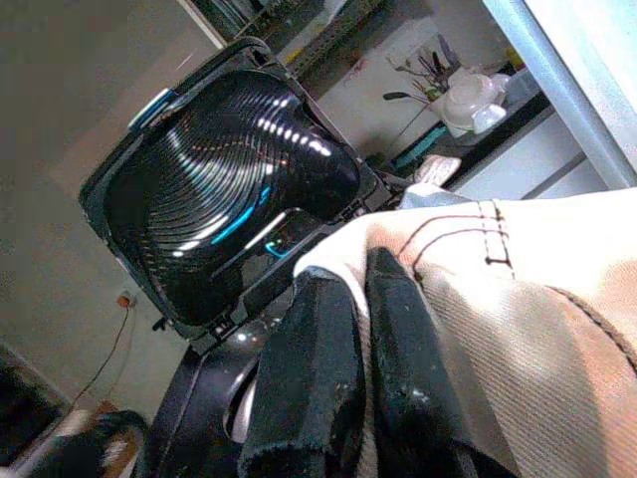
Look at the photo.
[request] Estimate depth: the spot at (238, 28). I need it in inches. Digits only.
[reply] 55.6
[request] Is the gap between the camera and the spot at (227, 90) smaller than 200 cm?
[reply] yes
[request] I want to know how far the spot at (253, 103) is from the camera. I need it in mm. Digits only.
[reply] 711
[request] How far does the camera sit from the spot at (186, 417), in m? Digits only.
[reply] 0.602
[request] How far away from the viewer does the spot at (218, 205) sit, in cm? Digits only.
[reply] 72.1
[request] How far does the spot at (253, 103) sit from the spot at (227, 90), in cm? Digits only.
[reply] 5.2
